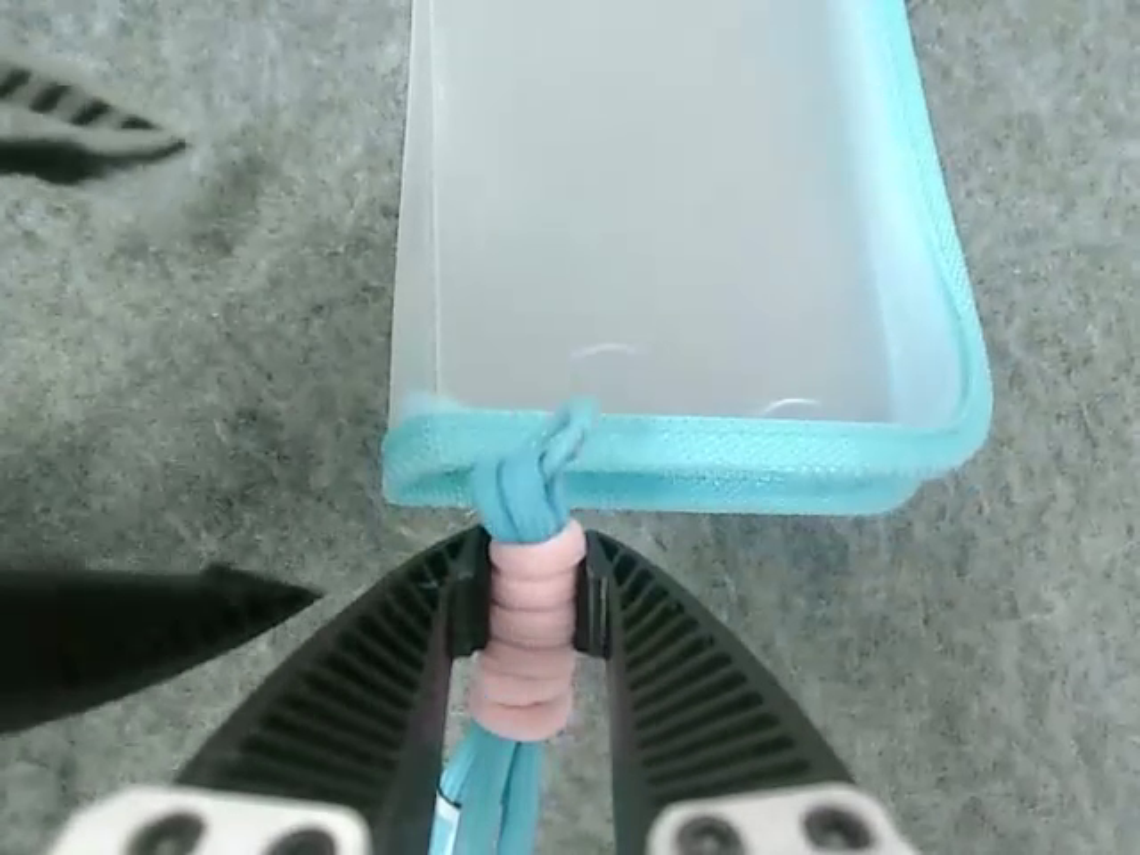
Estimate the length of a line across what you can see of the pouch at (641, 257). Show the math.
Actual size ≈ 15.8 cm
Endpoints: (398, 257), (962, 257)
Size in pixels = 962 - 398 = 564 px
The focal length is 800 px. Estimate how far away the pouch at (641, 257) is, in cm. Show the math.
Depth = focal length * actual size / size in pixels = 800 * 15.8 / 564 = 22.4 cm
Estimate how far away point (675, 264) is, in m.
0.238
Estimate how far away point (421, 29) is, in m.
0.228
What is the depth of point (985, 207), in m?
0.254
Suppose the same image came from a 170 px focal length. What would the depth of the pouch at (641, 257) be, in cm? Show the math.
Depth = focal length * actual size / size in pixels = 170 * 15.8 / 564 = 4.8 cm
